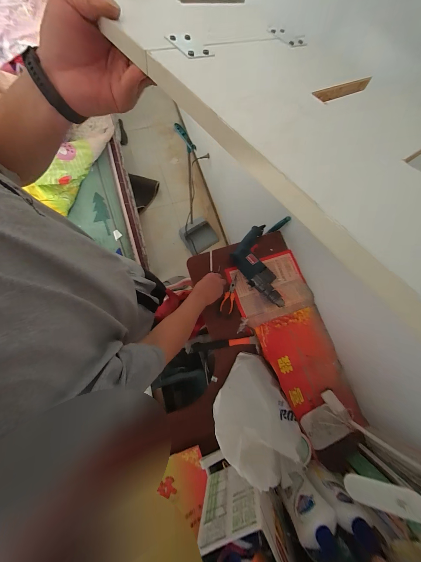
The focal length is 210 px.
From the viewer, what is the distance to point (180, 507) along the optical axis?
1.965 ft

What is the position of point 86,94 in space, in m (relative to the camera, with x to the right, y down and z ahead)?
(-0.146, -0.220, 0.244)

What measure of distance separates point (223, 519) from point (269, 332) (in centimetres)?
48.0

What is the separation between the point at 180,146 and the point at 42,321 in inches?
80.53

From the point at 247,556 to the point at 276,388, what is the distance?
13.85 inches

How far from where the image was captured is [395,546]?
44.5 cm

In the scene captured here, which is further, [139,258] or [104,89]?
[139,258]

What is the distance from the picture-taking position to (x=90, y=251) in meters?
0.354

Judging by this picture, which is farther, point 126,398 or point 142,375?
point 126,398

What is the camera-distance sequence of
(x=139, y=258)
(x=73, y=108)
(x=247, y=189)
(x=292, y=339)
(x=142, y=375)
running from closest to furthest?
(x=73, y=108), (x=142, y=375), (x=292, y=339), (x=139, y=258), (x=247, y=189)

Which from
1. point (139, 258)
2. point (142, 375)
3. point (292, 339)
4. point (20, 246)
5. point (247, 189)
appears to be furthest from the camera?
point (247, 189)

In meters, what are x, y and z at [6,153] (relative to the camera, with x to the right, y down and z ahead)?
(-0.322, -0.201, 0.325)

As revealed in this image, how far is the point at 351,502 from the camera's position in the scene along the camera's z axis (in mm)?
520

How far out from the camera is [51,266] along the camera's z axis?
0.256 meters

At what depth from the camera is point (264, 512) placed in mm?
445

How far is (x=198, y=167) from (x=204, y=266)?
3.945 feet

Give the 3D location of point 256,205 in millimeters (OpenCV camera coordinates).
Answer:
(353, -582, 1592)

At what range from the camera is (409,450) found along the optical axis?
539 mm

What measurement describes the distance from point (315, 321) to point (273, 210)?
104.1 cm

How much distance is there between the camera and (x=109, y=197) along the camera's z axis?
1.212 meters

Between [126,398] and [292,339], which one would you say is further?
[126,398]

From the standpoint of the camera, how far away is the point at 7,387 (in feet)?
0.600

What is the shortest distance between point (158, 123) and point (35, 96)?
201.8cm
